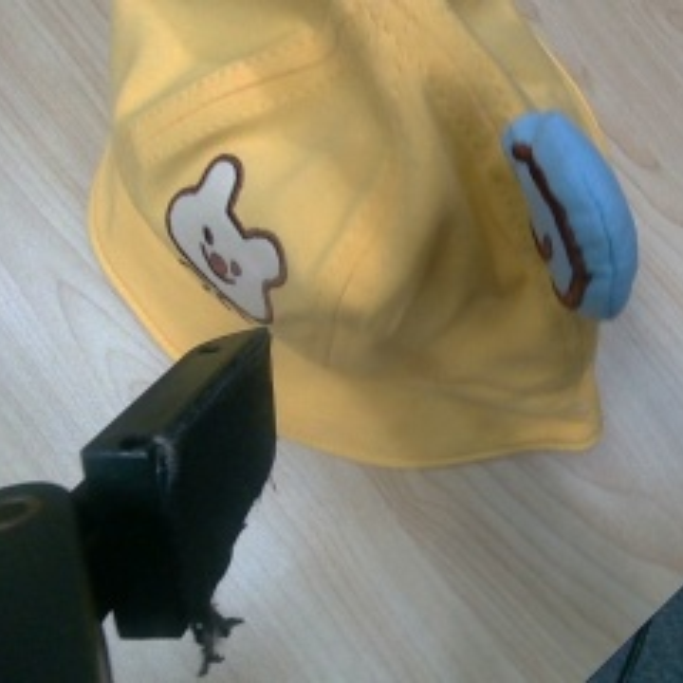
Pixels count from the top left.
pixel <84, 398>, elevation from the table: 0.0 centimeters
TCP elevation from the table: 13.4 centimeters
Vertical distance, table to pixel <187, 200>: 7.9 centimeters
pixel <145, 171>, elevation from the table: 7.3 centimeters
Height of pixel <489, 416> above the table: 2.1 centimeters
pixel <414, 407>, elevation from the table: 2.0 centimeters
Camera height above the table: 24.4 centimeters
